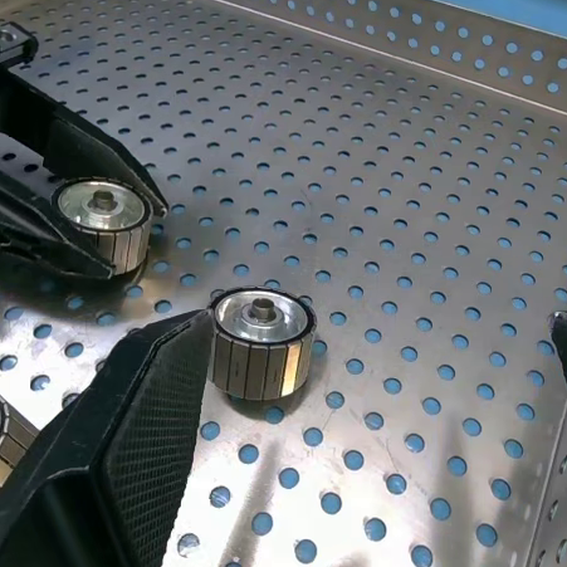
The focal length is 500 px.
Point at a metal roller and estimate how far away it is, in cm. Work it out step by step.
Position in the image: (263, 324)
Endpoints: (263, 288), (263, 399)
Apparent size = 399 − 288 = 111 px
Physical size ≈ 3.5 cm
Depth = focal length × physical size / apparent size = 500 × 3.5 / 111 = 15.8 cm
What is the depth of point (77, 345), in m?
0.173
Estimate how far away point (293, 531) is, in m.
0.140
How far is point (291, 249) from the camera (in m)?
0.208
